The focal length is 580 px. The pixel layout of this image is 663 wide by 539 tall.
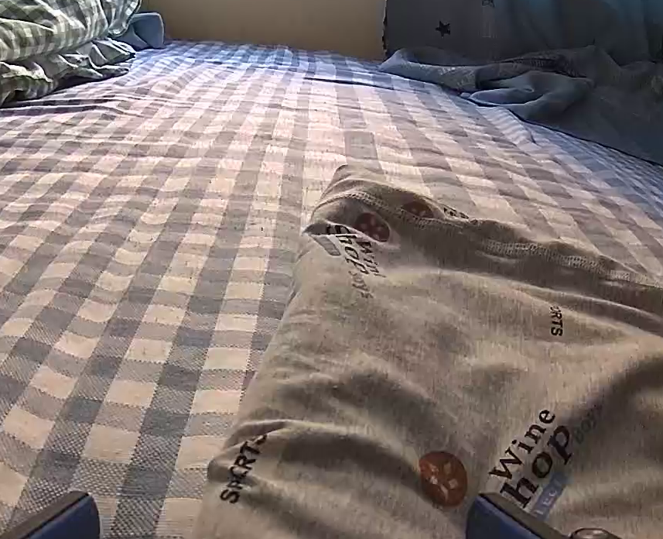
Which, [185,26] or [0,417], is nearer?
[0,417]

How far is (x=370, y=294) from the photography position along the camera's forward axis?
0.211m

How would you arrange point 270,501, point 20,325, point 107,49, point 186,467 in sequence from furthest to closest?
point 107,49 > point 20,325 > point 186,467 > point 270,501

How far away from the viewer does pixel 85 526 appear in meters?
0.113

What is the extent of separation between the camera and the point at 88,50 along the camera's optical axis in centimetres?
72.6

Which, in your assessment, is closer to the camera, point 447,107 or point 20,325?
point 20,325

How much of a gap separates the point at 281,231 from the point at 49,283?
12.9 cm

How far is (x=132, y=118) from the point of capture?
1.717ft

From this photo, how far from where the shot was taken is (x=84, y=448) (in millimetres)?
160

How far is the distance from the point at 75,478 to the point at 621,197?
599 millimetres

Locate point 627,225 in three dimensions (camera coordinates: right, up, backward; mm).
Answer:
(269, 48, -475)

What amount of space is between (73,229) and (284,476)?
0.218 metres

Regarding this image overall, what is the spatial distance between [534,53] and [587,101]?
22.4 cm

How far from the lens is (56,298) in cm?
23.5

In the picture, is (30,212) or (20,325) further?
(30,212)

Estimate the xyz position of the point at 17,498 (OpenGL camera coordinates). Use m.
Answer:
(-0.090, -0.063, -0.137)

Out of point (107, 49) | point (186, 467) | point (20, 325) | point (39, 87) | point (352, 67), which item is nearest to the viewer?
point (186, 467)

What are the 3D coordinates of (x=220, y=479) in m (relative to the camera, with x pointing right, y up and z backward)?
(-0.028, -0.054, -0.139)

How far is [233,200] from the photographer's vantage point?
1.162ft

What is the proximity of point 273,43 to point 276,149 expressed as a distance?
2.751 ft

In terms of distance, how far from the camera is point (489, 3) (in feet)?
3.874

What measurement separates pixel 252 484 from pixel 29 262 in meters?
0.188

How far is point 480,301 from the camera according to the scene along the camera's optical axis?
0.230 m
